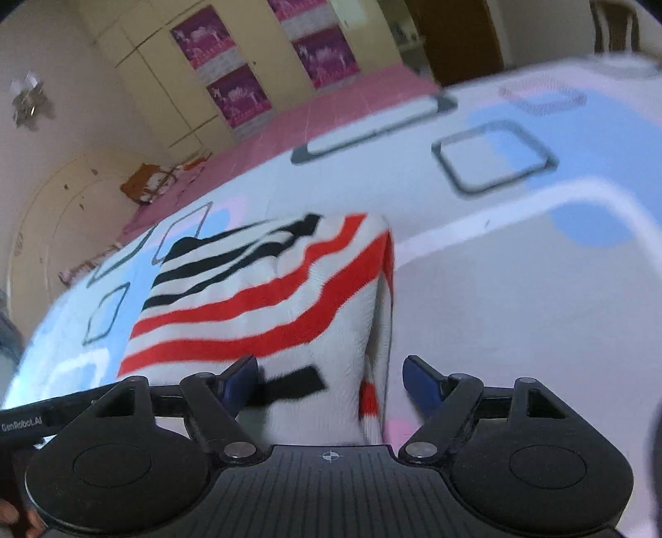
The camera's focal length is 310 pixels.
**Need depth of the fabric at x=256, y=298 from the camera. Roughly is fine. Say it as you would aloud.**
Twenty centimetres

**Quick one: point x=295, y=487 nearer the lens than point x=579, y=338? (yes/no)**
Yes

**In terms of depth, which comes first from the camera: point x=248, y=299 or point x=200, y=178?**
Point x=248, y=299

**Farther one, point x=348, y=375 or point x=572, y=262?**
Point x=572, y=262

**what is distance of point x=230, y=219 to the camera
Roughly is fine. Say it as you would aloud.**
Thirty-eight centimetres

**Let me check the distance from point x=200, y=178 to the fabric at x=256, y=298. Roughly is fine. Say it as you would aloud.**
One hundred eighty centimetres

